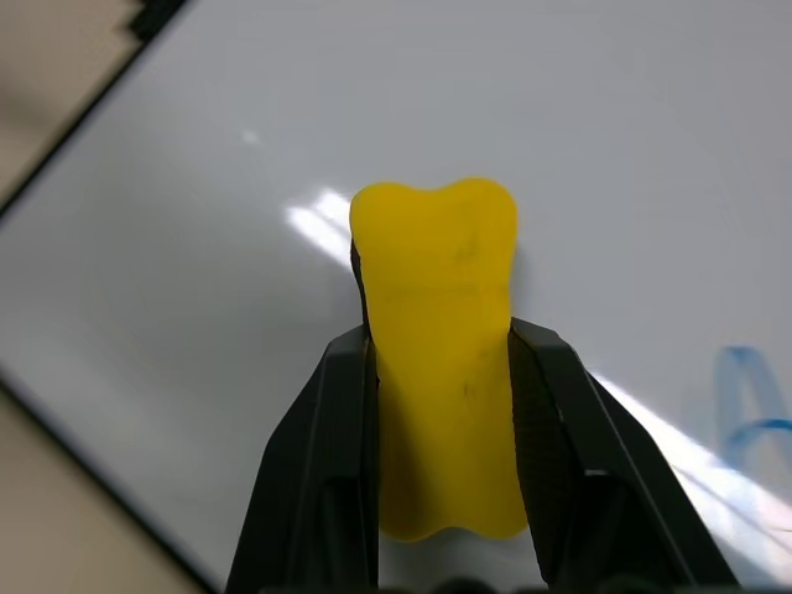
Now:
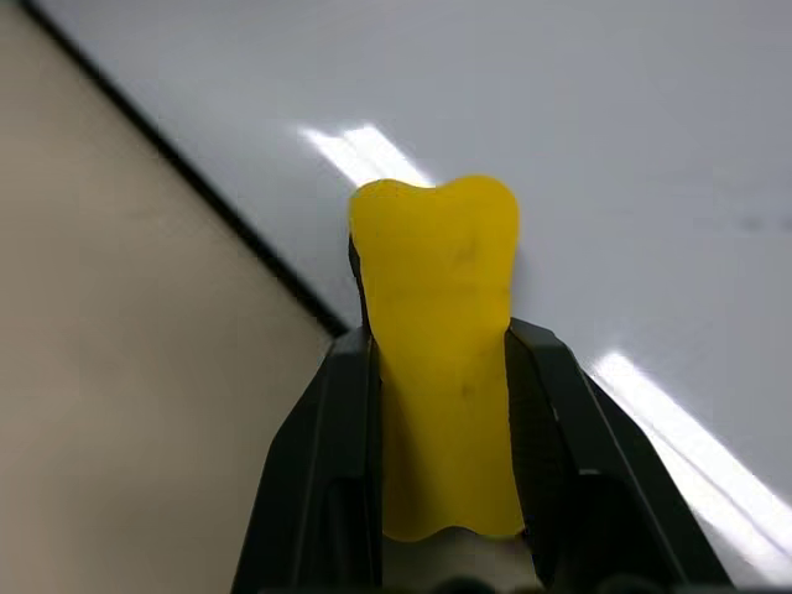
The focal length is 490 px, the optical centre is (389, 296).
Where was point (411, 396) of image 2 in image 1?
moved
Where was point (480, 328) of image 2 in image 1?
moved
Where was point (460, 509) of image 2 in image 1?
moved
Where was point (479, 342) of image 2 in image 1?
moved
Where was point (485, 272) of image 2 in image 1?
moved
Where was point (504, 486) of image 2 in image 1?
moved
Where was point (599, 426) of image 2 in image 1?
on the gripper
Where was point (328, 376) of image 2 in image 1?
on the gripper
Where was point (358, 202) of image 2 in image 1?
moved
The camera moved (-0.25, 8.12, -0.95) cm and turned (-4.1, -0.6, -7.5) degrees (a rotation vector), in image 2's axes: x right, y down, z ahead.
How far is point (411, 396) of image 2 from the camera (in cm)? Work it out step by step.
In image 1: it moved, so can't triangulate
Depth by eye ≈ 9.0 cm
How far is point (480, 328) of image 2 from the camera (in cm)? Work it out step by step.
In image 1: it moved, so can't triangulate
Depth by eye ≈ 9.3 cm
